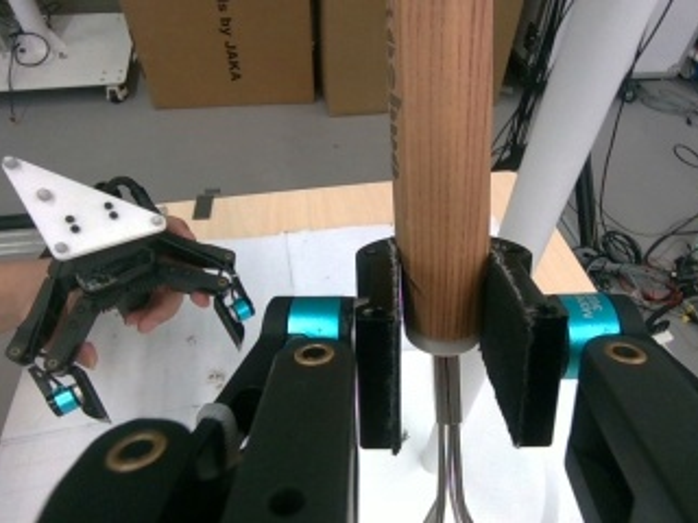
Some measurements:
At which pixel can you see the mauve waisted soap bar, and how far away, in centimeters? The camera can't see the mauve waisted soap bar from here.
